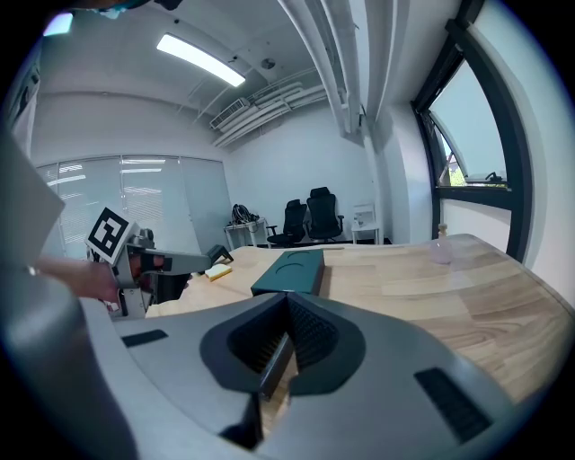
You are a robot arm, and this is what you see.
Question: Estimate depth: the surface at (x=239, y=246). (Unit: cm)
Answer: About 330.7 cm

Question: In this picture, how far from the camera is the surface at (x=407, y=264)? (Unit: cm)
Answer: About 34.3 cm

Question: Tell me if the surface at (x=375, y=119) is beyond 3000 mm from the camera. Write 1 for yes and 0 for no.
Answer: 0

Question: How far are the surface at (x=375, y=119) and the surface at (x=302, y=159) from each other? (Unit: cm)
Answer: About 142.6 cm

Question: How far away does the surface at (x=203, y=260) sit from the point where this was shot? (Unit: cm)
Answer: About 18.6 cm

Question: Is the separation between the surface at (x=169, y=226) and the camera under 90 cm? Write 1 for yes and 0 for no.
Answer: 0

